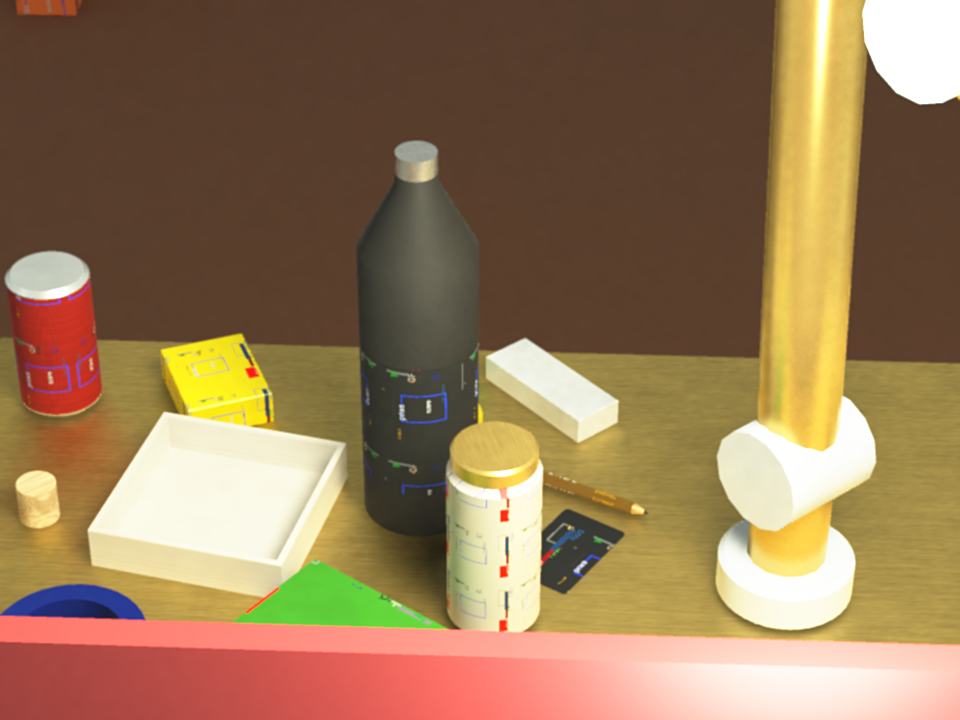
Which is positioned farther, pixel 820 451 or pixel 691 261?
pixel 691 261

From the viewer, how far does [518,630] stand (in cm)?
167.6

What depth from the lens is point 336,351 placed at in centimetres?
197.5

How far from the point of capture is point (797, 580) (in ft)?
5.516

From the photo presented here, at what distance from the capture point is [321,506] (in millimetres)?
1774

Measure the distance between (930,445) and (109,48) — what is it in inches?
111.29

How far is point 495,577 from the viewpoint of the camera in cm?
164.0

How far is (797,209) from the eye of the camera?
1517 millimetres

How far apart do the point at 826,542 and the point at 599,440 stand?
0.830 ft

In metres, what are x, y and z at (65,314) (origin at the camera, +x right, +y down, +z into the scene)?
(-0.326, -0.036, 1.841)

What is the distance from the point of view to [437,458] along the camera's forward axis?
68.29 inches

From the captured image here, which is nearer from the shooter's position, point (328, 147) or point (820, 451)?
point (820, 451)

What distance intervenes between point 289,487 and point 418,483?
4.96 inches

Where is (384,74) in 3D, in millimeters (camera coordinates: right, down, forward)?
(-177, -528, 4327)

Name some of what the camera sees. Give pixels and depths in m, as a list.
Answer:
- box (218,382): 1.889 m
- cylinder (37,499): 1.765 m

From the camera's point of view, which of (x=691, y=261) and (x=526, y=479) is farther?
(x=691, y=261)

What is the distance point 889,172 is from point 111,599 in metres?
2.634

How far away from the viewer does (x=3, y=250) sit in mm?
3830
